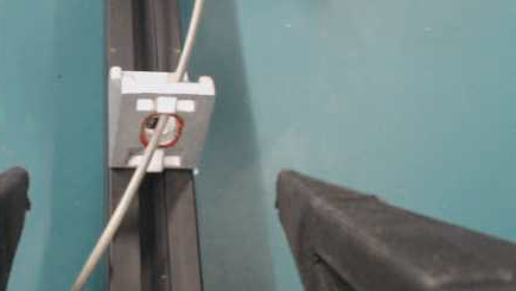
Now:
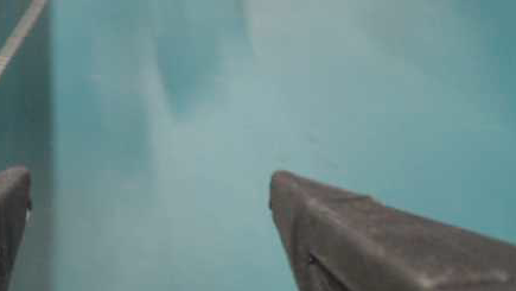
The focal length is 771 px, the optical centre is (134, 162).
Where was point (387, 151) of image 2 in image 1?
out of view
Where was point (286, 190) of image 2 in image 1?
on the gripper
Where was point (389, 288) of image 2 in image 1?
on the gripper
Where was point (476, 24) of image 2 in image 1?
out of view
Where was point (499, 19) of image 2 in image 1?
out of view
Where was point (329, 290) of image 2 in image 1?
on the gripper
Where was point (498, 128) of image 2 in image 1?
out of view
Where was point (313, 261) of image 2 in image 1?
on the gripper
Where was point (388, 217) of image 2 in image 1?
on the gripper
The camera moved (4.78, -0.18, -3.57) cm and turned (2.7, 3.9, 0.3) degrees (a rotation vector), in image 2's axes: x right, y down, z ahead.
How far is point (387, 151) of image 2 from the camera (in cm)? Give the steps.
Match in image 1: out of view, so can't triangulate
Depth ≈ 30.3 cm
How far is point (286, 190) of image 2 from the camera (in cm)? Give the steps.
Match in image 1: it moves with the camera, so can't triangulate
Depth ≈ 14.3 cm
